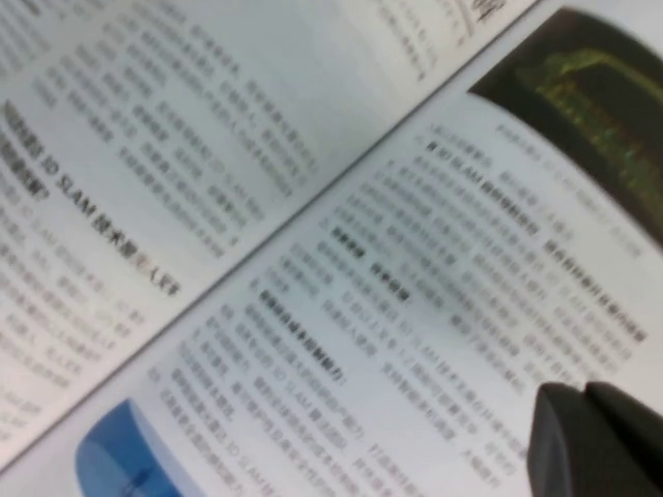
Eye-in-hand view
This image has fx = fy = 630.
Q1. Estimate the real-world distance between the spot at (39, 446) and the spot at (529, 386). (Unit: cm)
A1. 11.8 cm

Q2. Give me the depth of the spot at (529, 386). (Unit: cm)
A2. 14.2 cm

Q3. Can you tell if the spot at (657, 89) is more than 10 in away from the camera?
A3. no

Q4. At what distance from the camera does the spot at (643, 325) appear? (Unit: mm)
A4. 145 mm

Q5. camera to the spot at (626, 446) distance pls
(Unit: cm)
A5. 9.3 cm

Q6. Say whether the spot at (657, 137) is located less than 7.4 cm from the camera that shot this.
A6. no

